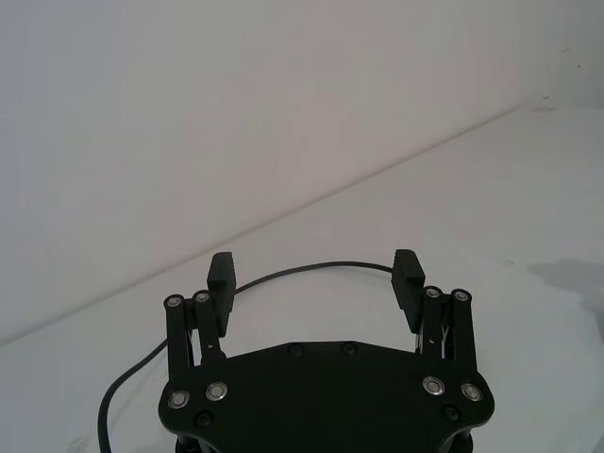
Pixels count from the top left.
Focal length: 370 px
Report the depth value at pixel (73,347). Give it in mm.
roughly 375 mm

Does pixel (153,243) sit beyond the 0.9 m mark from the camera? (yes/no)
no

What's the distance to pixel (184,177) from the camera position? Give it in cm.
roughly 43.5 cm

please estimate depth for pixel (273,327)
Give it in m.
roughly 0.338 m

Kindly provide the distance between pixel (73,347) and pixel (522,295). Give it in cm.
roughly 42.4 cm

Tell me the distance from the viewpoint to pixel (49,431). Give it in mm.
roughly 288 mm

